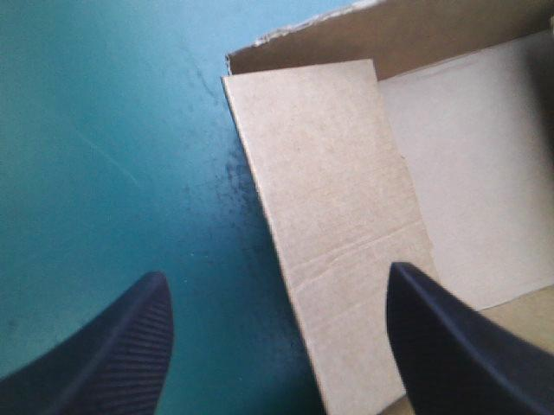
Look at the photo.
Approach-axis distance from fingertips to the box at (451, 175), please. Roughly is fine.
Still 0.19 m.
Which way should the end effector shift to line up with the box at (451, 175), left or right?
My answer: right.
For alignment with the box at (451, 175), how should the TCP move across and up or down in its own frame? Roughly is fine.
Move the gripper 0.13 m right and 0.03 m down.
